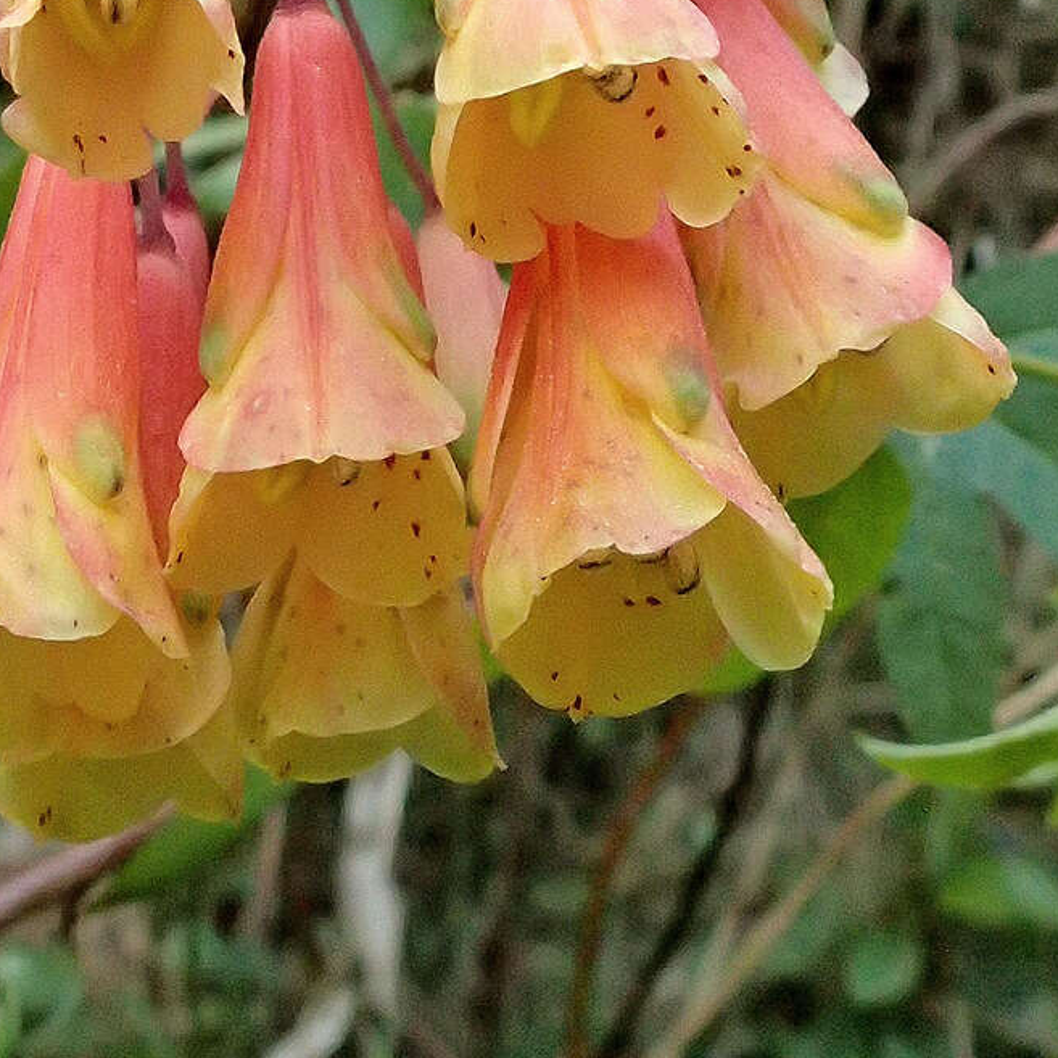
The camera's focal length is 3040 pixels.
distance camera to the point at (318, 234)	10 inches
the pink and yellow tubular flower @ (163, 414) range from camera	10 inches
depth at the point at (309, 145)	10 inches
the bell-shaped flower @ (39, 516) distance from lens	9 inches
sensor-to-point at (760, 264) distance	10 inches
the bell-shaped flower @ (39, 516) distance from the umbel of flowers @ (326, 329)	1 inch
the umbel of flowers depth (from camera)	9 inches
